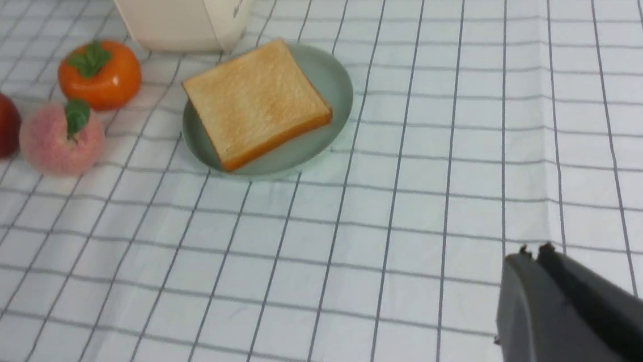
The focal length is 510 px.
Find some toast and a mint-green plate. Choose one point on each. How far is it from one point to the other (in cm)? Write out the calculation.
Toast: pixel (260, 105), depth: about 51.5 cm
Mint-green plate: pixel (283, 162), depth: about 51.2 cm
Difference in the image plane: about 6.1 cm
Depth difference = 51.5 - 51.2 = 0.3 cm
Total distance = sqrt(difference in the image plane^2 + depth difference^2) = sqrt(6.1^2 + 0.3^2) = 6.1 cm
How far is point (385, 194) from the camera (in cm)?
47.7
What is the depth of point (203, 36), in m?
0.58
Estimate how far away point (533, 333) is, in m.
0.08
